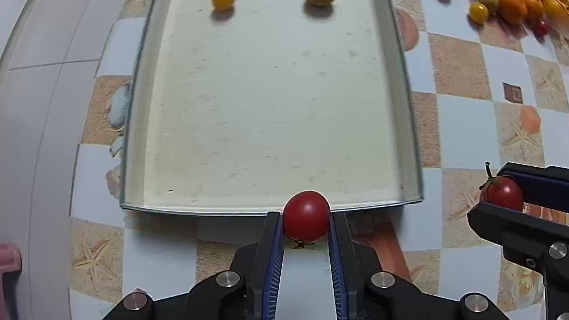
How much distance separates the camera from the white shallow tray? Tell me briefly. About 242 mm from the camera.
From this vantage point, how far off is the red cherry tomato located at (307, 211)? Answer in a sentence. It's 117 mm away.
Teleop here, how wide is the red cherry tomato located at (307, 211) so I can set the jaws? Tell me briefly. 19 mm
